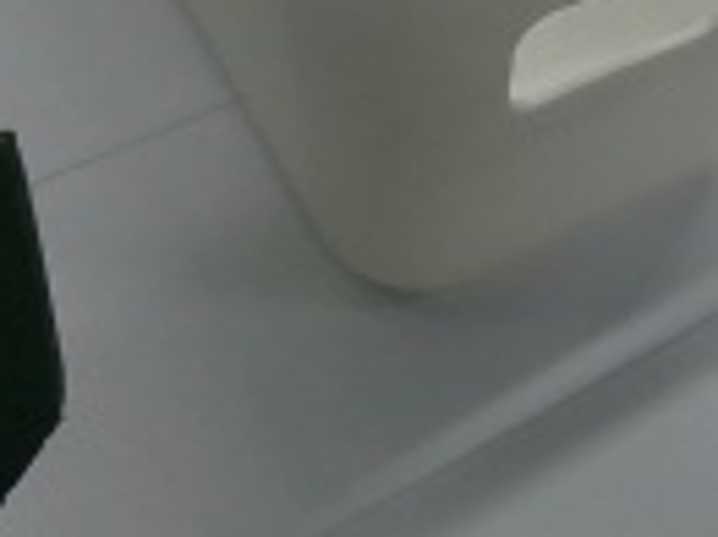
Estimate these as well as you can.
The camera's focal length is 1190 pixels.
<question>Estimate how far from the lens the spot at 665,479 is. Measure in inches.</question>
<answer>7.9</answer>
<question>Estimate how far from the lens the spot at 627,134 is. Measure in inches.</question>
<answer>7.9</answer>
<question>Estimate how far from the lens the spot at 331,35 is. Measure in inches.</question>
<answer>6.3</answer>
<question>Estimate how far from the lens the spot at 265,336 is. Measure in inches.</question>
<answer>8.8</answer>
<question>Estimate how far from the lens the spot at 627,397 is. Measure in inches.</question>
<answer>8.2</answer>
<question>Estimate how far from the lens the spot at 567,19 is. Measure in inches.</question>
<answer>10.1</answer>
